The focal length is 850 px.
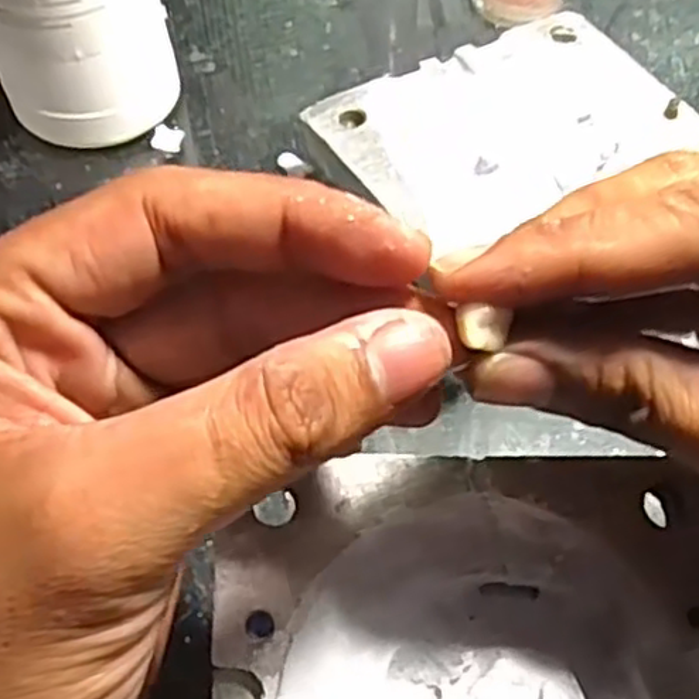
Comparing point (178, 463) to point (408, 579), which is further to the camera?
point (408, 579)

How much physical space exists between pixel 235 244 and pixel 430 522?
0.08 metres

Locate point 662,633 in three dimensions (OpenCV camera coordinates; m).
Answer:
(0.076, 0.068, 0.194)

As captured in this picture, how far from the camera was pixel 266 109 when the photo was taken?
1.263 feet

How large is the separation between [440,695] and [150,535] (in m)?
0.09

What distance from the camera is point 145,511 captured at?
0.418 feet

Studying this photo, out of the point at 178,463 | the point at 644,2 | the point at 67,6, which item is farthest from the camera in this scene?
the point at 644,2

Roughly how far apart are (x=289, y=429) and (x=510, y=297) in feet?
0.15

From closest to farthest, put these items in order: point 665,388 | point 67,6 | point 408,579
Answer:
point 665,388 → point 408,579 → point 67,6

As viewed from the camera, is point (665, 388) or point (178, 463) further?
point (665, 388)

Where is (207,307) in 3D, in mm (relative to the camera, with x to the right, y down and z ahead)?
(-26, -7, 168)

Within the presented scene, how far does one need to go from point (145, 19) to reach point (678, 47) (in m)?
0.24

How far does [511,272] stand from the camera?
0.15m

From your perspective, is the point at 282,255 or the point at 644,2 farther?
the point at 644,2

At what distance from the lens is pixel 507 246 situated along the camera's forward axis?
150 millimetres

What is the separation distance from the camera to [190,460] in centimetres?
13.1

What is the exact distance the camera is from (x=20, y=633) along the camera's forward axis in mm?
125

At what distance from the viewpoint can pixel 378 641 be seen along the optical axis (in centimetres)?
19.0

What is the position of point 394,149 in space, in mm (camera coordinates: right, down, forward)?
(17, -69, 308)

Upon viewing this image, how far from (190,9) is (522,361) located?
33.5 cm

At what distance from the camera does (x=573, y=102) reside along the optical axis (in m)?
0.32

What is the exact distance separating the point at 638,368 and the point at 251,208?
0.07 metres

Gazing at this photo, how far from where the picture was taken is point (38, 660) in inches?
4.98
